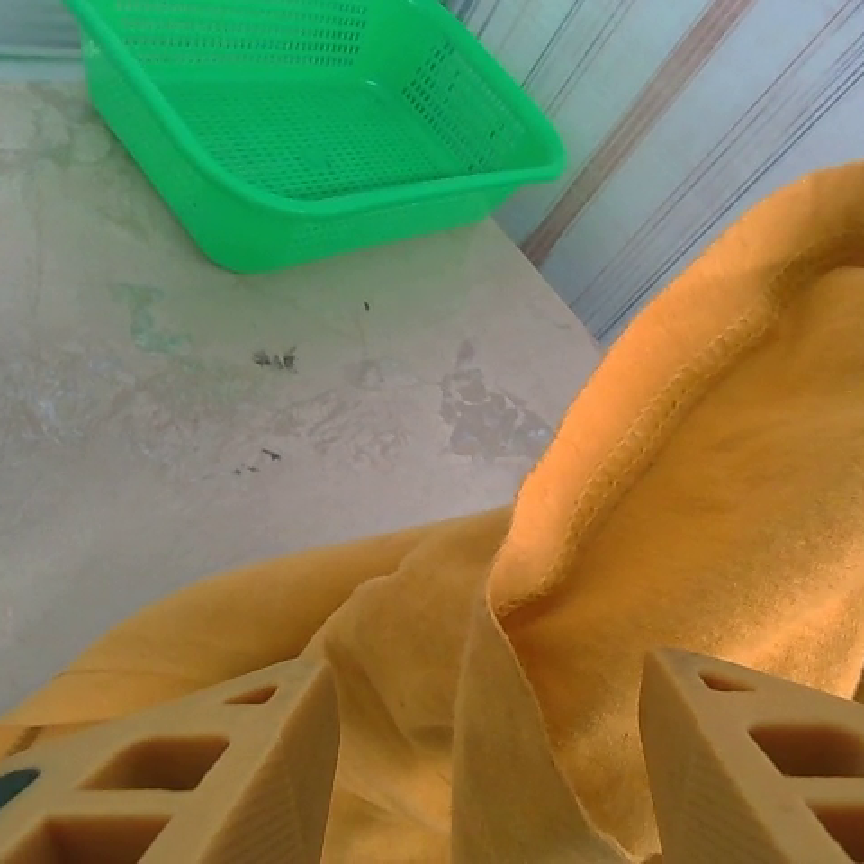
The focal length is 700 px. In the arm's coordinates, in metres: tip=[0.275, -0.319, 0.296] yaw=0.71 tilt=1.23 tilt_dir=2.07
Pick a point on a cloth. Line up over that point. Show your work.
Cloth: at (798, 481)
Where the gripper would land: below the image
Gap right in the image ≈ 0.037 m
Gap up in the image ≈ 0.028 m
Image right, in the arm's axes = (cos(yaw), sin(yaw)) = (cos(0.71), sin(0.71)) = (0.758, 0.652)
Image up, in the arm's axes = (-sin(yaw), cos(yaw)) = (-0.652, 0.758)
Move = gap right · image right + gap up · image up = 0.037 · (0.758, 0.652) + 0.028 · (-0.652, 0.758) = (0.010, 0.045) m
Goal = tip + move = (0.275, -0.319) + (0.010, 0.045) = (0.285, -0.274) m
Length of the move = √(0.010² + 0.045²) = 0.046 m
Lined up already (within 0.02 m)? 0.046 ≥ 0.02, so no
